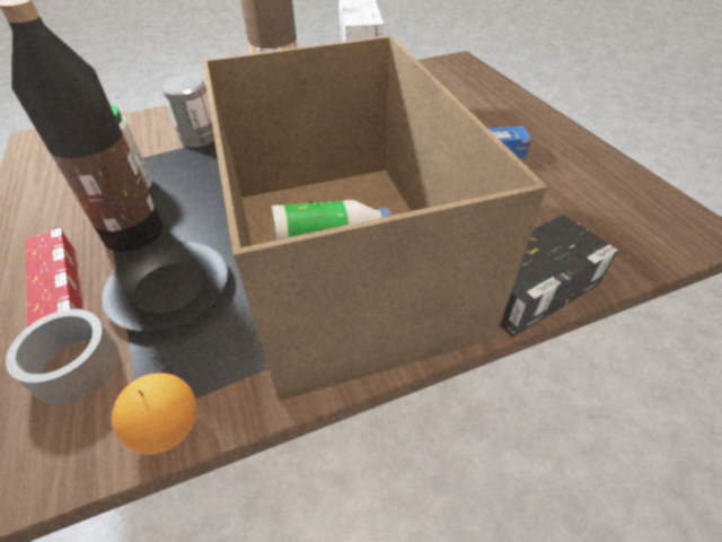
- What's the distance to the point at x=481, y=221 from the camera position (millimetres)? Reply in plain English.
- The distance from the camera to the point at x=481, y=221 is 375 mm.
- In this image, which is closer: the point at x=665, y=463 or the bottle at x=79, y=130? Reply in plain English.
- Of the two, the point at x=665, y=463 and the bottle at x=79, y=130, the one nearest the camera is the bottle at x=79, y=130.
- Is the box at x=555, y=272 nearer to the point the photo was taken from than the point at x=178, y=407?
- No.
- What distance is the plate at x=164, y=286 from the camera at (millimetres)? Reply in plain English.
- The estimated depth of the plate at x=164, y=286 from the camera is 591 mm.
- Tell me how far into the scene the point at x=549, y=82 sits, measured from the camera. (Unit: millimetres) Reply in plain English.
- In this image, the depth of the point at x=549, y=82 is roughly 2481 mm.
- How far is it from the box at x=555, y=272 over to the bottle at x=79, y=130 (millimetres)? Reply in plain English.
- The 3D distance between the box at x=555, y=272 and the bottle at x=79, y=130 comes to 578 mm.
- Tell me how far into the scene the point at x=584, y=296 sits, measured from the camera. (Unit: millimetres) Reply in plain English.
- The camera's distance to the point at x=584, y=296 comes out to 574 mm.
